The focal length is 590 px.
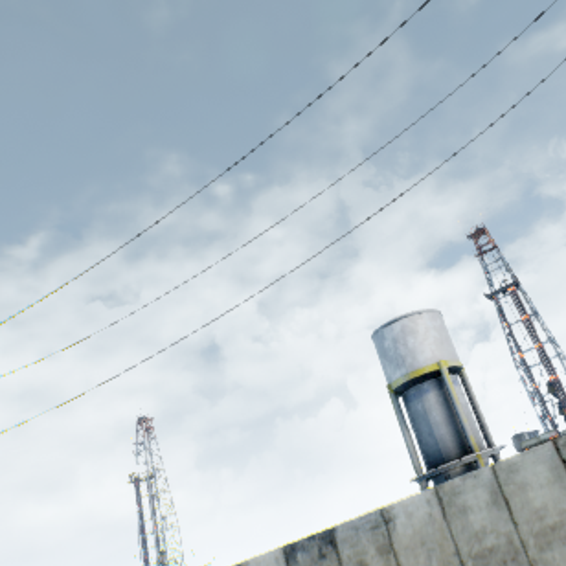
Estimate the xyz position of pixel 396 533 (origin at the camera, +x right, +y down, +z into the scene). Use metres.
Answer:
(2.28, 4.66, 11.65)

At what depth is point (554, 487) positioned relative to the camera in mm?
10024

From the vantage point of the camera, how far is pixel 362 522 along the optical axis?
39.7 feet

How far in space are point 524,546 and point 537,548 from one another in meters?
0.22

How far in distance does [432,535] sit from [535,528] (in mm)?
1918

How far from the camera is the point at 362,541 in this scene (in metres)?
12.0

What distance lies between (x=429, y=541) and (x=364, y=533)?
135 cm

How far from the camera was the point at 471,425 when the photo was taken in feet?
97.7

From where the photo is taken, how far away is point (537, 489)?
1019cm

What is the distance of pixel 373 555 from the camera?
1185 cm

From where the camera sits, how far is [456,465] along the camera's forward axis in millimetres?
28258

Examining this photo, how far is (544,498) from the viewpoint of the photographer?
397 inches

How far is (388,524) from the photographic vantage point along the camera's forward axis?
463 inches

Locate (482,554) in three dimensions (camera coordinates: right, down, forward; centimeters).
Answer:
(361, 467, 1061)

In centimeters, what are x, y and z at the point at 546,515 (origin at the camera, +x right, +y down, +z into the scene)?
(457, 389, 1004)
